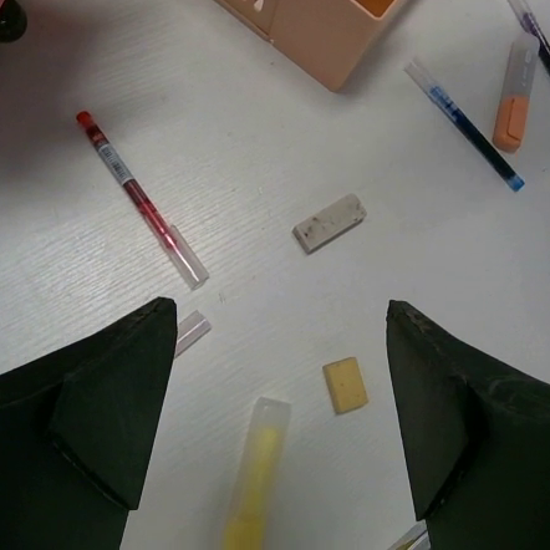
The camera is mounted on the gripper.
If this photo were flipped horizontally, would the grey eraser appear on the left or right side of the gripper?
=> left
If y increases upward from the bottom of the image, is the y of the grey eraser minus the y of the small yellow block seen at column 344, row 376 negative or positive?
=> positive
